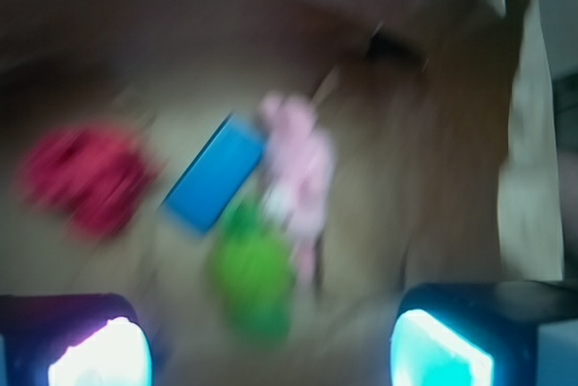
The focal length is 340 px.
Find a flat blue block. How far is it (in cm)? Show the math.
Location: (212, 173)
Endpoints: (196, 158), (238, 190)
Apparent size = √((238 − 196)² + (190 − 158)²) = 53 px
Physical size ≈ 3.0 cm
Depth = focal length × physical size ÷ apparent size = 340 × 3.0 ÷ 53 = 19.2 cm
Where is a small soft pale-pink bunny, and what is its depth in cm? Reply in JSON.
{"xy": [298, 166], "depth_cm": 18.5}
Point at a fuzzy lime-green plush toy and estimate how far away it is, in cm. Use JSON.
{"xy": [247, 278], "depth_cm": 18.1}
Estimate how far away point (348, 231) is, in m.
0.21
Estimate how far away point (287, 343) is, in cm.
20.1
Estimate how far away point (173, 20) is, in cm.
20.1
